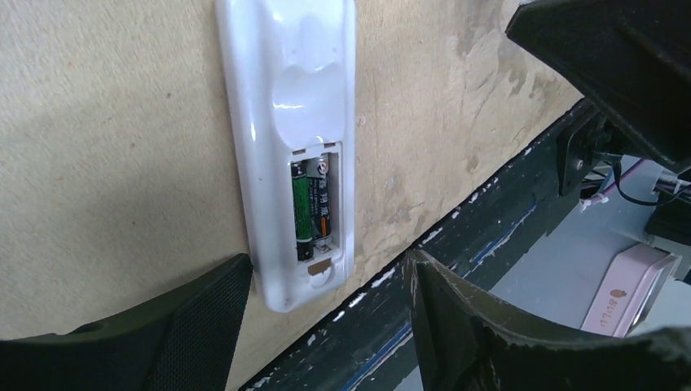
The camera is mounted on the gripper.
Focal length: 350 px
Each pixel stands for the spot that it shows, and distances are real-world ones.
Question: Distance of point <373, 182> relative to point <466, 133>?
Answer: 7.9cm

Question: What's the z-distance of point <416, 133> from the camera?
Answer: 19.4cm

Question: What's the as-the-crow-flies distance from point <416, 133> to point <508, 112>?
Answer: 9.4cm

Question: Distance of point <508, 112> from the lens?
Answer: 24.5cm

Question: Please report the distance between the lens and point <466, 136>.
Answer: 22.4cm

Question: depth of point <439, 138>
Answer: 20.9cm

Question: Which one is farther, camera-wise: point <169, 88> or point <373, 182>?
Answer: point <373, 182>

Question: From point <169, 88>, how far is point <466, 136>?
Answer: 17.3cm

